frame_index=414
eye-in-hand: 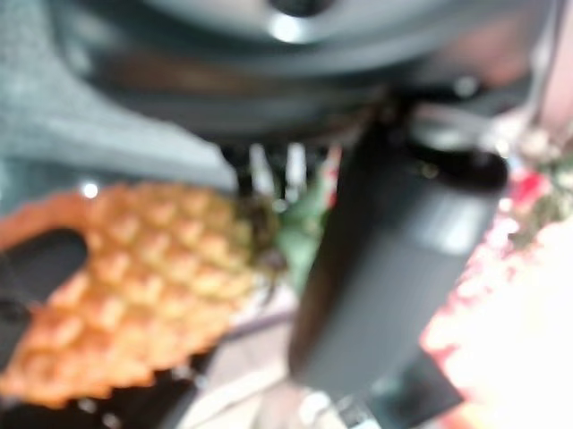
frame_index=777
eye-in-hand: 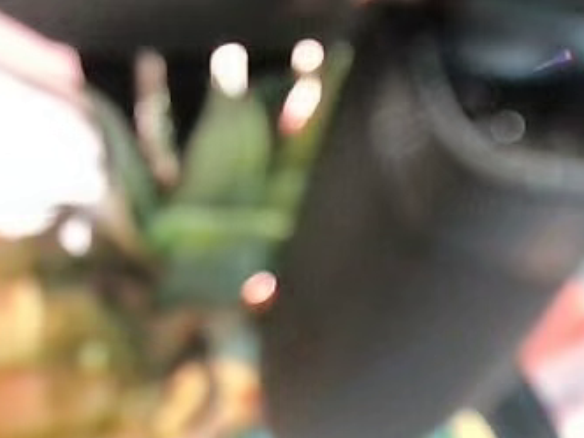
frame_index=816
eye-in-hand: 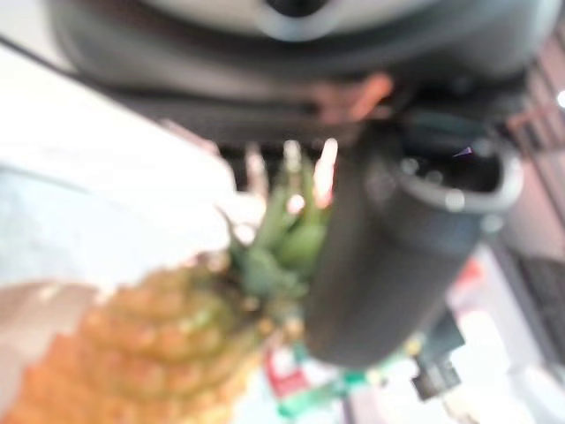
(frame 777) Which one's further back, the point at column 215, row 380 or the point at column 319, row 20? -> The point at column 215, row 380.
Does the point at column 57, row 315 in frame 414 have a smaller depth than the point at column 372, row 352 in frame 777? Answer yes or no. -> No.
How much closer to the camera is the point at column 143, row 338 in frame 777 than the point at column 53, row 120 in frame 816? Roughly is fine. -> 52 centimetres.
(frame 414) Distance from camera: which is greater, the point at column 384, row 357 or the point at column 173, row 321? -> The point at column 173, row 321.
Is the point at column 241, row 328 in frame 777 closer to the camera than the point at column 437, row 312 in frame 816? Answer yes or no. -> No.
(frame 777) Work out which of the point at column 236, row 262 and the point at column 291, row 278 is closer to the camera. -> The point at column 291, row 278.
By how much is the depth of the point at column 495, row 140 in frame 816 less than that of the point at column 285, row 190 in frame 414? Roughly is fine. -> 12 centimetres.
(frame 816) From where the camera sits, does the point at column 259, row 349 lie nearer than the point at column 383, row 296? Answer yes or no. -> No.
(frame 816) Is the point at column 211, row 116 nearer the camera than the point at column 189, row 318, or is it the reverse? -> The point at column 211, row 116.
